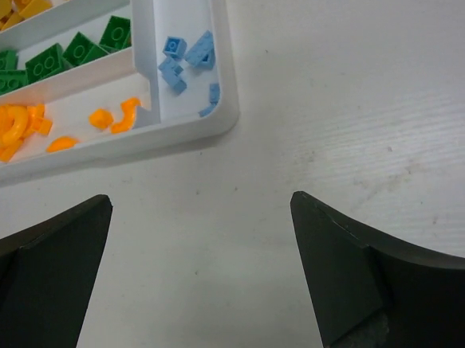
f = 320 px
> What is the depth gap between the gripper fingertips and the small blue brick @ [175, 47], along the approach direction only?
17.4 centimetres
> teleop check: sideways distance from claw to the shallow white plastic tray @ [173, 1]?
left by 3.0 centimetres
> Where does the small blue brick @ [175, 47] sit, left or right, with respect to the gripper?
left
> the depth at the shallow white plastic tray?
30.3 centimetres
